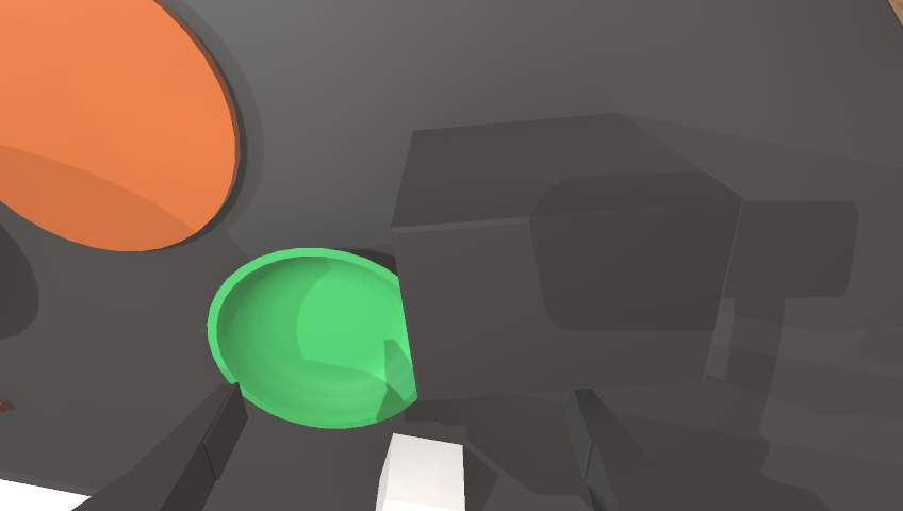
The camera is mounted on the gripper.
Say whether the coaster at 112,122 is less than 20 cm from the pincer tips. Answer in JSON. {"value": true}
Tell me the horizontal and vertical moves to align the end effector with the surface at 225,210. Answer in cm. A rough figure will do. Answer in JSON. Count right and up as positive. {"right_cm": -6, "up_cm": 2}
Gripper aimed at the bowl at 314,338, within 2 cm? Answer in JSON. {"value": false}
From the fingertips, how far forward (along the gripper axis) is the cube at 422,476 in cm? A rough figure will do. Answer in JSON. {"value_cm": 4}
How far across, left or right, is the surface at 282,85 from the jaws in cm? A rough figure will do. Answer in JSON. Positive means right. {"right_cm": -4}
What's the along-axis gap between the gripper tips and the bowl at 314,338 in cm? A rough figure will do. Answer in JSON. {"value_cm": 6}
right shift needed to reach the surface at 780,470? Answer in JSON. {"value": true}
